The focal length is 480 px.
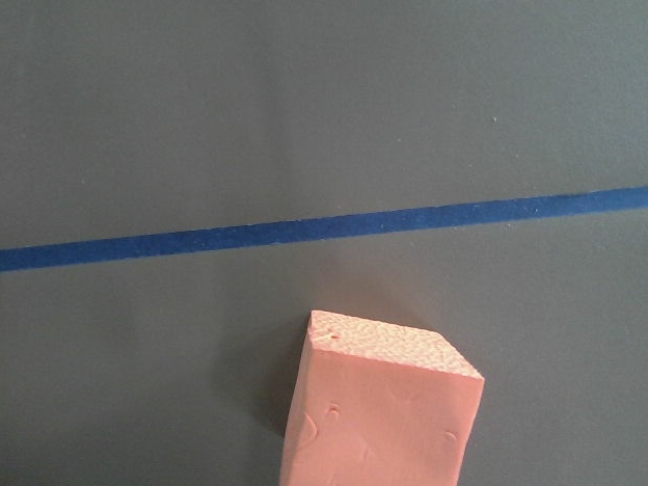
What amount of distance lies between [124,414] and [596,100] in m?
0.250

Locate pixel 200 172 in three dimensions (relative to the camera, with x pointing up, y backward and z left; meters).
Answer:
(0.030, -0.207, 0.053)

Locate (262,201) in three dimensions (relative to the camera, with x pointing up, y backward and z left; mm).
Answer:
(18, -209, 27)

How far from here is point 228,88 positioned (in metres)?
0.204

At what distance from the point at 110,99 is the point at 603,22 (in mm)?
215

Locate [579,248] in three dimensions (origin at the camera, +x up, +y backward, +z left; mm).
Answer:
(-3, -216, -115)

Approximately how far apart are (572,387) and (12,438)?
252 mm

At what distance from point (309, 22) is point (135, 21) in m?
0.073

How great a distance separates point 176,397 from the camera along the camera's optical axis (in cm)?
21.2

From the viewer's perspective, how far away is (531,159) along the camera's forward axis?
0.697ft

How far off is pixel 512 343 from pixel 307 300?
0.095m

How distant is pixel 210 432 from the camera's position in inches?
8.44

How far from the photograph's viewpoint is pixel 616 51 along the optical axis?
0.210 metres

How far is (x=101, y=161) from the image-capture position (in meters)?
0.205

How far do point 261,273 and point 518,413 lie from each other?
13.4 cm

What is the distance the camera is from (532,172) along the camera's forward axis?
0.699 ft

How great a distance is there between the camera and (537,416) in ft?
0.725

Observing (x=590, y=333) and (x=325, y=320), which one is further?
(x=590, y=333)

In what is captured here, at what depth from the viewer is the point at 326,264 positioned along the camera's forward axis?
211 mm
